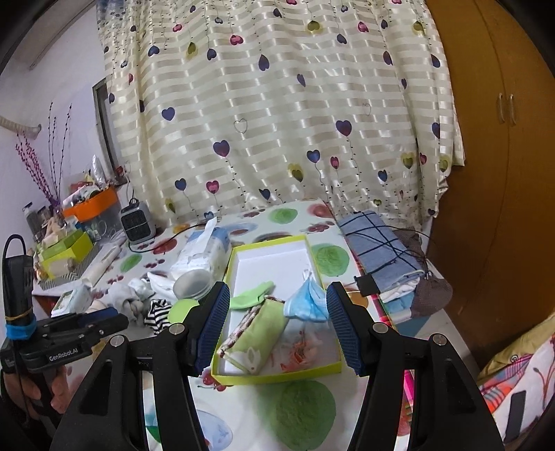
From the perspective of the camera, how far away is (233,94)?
59.6 centimetres

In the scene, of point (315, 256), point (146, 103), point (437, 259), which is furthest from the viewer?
point (437, 259)

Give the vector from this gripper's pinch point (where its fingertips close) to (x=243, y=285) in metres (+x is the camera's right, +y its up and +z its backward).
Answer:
(-0.060, -0.059, -0.248)

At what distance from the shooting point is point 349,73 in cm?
57.6

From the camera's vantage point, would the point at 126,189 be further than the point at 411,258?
Yes

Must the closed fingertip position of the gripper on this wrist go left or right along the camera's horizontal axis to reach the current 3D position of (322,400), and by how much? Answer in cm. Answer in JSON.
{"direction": "right", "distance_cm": 5.0}

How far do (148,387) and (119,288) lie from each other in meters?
0.19

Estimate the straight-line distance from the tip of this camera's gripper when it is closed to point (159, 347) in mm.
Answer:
81

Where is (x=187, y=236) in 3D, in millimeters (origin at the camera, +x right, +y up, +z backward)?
(-272, -10, -615)

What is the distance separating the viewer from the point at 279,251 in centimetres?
44.1

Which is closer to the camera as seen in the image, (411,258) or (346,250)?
(346,250)

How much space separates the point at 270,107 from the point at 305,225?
1.425ft

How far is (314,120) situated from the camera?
2.132 feet

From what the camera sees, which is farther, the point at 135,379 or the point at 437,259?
the point at 437,259

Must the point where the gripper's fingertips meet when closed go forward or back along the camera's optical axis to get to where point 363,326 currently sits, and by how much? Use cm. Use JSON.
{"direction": "back", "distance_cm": 5.3}

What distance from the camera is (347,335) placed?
8.0cm

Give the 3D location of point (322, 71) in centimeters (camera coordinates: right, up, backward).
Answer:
(16.4, 57.0, -58.7)

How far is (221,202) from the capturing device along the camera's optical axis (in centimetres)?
78.3

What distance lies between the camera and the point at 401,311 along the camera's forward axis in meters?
0.59

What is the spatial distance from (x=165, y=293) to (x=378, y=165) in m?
0.81

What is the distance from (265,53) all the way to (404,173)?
705mm

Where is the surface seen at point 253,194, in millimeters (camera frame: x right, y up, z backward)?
(-87, 147, -803)

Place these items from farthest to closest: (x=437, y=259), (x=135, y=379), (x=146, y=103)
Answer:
(x=437, y=259)
(x=146, y=103)
(x=135, y=379)

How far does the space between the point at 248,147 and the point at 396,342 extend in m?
0.73

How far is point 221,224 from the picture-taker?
633 mm

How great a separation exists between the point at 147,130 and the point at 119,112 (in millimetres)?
147

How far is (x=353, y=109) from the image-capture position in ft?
2.12
